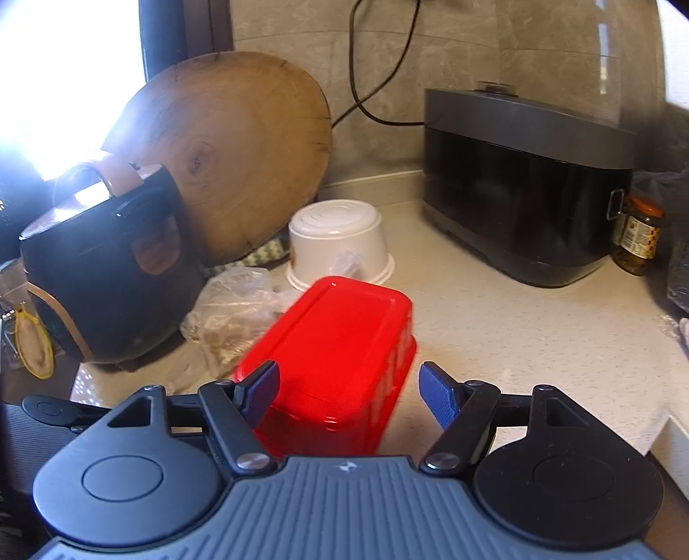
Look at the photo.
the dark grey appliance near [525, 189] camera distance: 12.4 in
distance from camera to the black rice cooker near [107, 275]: 8.5 in
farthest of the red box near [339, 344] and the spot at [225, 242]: the spot at [225, 242]
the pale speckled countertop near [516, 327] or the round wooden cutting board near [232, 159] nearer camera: the pale speckled countertop
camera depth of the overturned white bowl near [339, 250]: 13.9 in
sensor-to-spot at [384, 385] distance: 8.1 in
